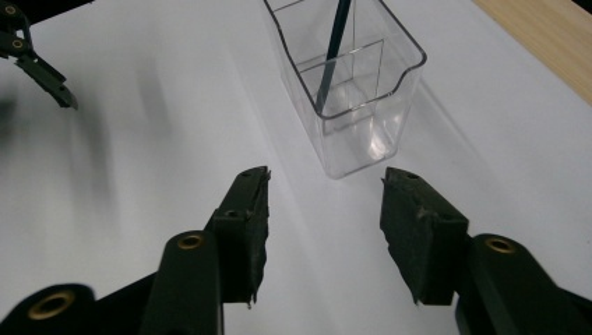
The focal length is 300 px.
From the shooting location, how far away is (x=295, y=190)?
241 mm

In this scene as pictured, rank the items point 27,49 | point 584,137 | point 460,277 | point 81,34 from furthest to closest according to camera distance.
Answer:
point 81,34, point 584,137, point 27,49, point 460,277

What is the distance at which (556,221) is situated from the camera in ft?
0.669

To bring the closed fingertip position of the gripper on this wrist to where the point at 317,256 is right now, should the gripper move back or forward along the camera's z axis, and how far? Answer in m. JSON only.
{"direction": "forward", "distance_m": 0.104}

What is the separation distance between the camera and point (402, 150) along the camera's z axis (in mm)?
243

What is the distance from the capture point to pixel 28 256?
25.3 cm

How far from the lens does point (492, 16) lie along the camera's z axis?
324mm

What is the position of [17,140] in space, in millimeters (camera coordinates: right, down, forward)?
(-286, -28, 310)

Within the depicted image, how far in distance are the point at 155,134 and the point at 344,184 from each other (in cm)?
18.3

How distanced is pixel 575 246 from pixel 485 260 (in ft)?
0.656

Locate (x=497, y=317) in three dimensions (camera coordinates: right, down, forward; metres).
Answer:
(0.035, 0.026, 0.052)

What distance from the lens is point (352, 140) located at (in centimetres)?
19.2

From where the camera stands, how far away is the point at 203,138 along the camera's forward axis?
0.277 meters

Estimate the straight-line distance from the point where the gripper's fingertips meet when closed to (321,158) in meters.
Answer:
0.120

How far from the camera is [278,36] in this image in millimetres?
193

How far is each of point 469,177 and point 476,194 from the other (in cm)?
1.4

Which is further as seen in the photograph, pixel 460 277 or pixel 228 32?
pixel 228 32

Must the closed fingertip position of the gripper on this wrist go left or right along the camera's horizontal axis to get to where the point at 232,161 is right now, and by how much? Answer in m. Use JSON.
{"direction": "left", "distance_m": 0.063}

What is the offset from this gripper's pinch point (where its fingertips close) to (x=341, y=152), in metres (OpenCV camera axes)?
(0.022, -0.016, 0.092)

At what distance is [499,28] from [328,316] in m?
0.299

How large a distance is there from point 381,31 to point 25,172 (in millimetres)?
343

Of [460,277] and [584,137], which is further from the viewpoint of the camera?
[584,137]

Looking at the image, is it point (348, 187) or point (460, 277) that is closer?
point (460, 277)

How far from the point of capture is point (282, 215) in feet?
0.767

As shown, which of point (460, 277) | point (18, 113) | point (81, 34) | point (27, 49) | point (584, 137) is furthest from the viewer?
point (81, 34)

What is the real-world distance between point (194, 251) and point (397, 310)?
173mm

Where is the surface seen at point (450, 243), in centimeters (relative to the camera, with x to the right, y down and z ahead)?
(3.5, 1.7, 6.9)
